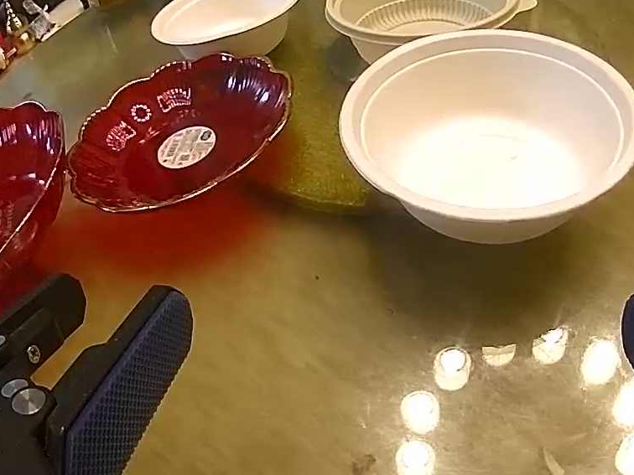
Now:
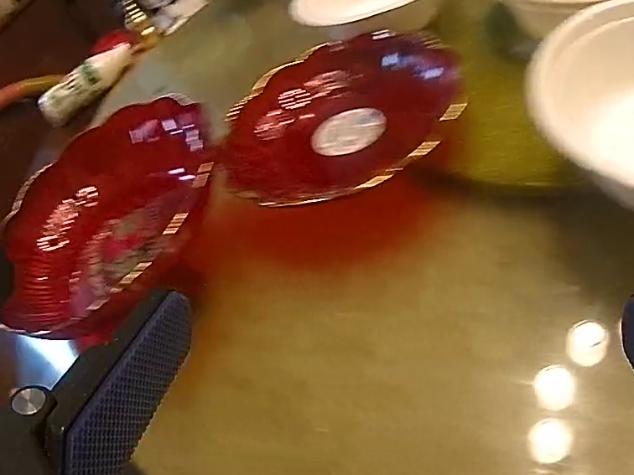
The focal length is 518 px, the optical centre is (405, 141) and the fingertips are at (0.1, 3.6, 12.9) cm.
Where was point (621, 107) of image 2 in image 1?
[435, 135]
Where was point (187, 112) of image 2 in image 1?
[46, 119]
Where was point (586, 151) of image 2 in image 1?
[383, 174]
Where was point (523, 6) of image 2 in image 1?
[358, 36]
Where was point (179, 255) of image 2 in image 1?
[28, 254]
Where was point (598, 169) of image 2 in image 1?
[393, 192]
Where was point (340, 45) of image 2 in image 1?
[187, 65]
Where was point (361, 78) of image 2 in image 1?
[202, 97]
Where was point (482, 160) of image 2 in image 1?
[303, 179]
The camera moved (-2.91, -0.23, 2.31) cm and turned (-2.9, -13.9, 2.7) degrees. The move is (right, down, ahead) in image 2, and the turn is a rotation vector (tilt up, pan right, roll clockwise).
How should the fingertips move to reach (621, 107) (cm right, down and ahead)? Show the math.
In image 1: (435, 135)
Lens distortion: too large to triangulate
Depth ≈ 26.7 cm
Right of the camera ≈ 11.9 cm
Down from the camera ≈ -1.8 cm
Offset = (right, down, depth) - fingertips = (11.9, -1.8, 26.7) - (0.1, 3.6, 12.9) = (11.8, -5.4, 13.8) cm
Would closing now pinch that exact spot? no
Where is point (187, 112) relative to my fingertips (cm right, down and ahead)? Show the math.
In image 1: (46, 119)
Lens distortion: too large to triangulate
Depth ≈ 33.2 cm
Right of the camera ≈ -14.9 cm
Down from the camera ≈ -1.9 cm
Offset = (right, down, depth) - fingertips = (-14.9, -1.9, 33.2) - (0.1, 3.6, 12.9) = (-15.0, -5.5, 20.3) cm
Would closing now pinch that exact spot? no
